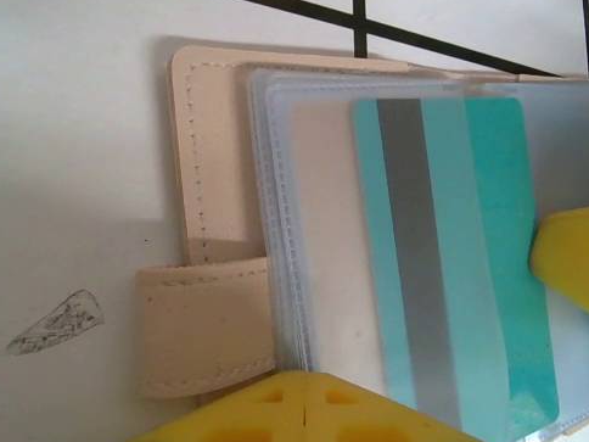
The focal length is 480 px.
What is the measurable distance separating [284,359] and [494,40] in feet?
0.376

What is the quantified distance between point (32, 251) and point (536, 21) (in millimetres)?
160

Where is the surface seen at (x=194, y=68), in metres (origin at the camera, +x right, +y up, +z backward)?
(-0.021, 0.031, -0.099)

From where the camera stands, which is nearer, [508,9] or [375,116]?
[375,116]

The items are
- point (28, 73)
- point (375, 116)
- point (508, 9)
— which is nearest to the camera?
point (28, 73)

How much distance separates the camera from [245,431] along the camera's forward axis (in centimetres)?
7.1

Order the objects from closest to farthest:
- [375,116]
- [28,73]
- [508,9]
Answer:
[28,73], [375,116], [508,9]

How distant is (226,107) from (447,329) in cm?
7.0

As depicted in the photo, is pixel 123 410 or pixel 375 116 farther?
pixel 375 116

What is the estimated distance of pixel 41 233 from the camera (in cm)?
8.3

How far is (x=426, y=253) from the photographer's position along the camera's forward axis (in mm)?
110

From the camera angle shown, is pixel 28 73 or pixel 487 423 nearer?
pixel 28 73

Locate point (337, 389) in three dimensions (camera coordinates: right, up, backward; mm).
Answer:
(7, -29, -83)

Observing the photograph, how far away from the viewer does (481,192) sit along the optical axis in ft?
0.394

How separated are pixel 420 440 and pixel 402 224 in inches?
2.03

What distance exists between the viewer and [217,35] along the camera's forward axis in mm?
102

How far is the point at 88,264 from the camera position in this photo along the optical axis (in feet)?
0.281

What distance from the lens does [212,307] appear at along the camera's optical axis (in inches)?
3.52

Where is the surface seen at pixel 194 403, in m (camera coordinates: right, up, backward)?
(-0.019, -0.035, -0.092)

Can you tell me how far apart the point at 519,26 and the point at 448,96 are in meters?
0.056

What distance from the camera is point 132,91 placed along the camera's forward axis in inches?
3.64

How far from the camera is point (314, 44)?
0.113 m

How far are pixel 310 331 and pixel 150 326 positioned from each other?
0.031 meters
